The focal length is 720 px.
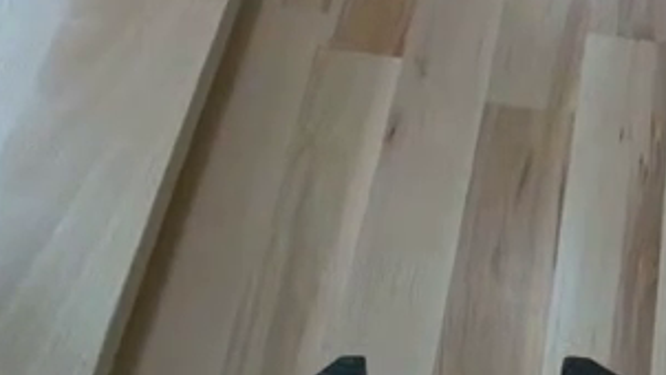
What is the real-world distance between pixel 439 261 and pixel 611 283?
75mm

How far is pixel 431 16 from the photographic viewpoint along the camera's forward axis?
0.374m

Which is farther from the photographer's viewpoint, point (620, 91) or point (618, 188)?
point (620, 91)

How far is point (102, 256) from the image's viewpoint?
0.281m

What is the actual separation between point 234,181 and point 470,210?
0.363 feet

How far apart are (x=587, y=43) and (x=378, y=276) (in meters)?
0.161

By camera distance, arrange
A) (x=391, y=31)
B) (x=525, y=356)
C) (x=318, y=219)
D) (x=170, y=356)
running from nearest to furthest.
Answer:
(x=525, y=356) < (x=170, y=356) < (x=318, y=219) < (x=391, y=31)

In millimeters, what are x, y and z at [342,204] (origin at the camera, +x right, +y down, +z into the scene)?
(5, 8, 330)

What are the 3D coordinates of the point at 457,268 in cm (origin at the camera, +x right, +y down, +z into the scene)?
(5.5, 3.5, 30.7)

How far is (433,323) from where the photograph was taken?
297 mm

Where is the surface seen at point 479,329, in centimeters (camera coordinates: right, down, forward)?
(6.2, 6.0, 29.2)

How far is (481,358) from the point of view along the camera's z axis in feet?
0.940

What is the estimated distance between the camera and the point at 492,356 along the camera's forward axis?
0.940ft

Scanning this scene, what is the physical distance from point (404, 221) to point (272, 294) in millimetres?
67

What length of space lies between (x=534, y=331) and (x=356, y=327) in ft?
0.248

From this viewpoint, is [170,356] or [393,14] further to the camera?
[393,14]

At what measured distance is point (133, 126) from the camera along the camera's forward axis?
30.8cm

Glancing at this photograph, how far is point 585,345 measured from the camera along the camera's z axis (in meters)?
0.283

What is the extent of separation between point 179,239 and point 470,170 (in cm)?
13.6

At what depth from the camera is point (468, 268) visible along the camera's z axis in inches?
12.06

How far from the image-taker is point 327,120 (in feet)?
1.157

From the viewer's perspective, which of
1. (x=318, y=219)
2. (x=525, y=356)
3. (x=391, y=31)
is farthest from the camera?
(x=391, y=31)

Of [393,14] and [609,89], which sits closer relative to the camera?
[609,89]
